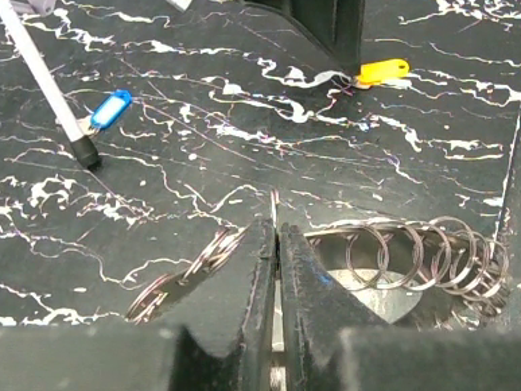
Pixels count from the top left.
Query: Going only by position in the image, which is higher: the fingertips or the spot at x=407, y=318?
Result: the fingertips
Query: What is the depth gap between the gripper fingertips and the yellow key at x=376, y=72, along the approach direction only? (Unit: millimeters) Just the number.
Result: 294
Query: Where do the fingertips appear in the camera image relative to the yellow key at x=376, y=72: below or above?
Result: below
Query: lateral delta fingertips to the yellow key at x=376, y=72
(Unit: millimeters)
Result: 85 to the right
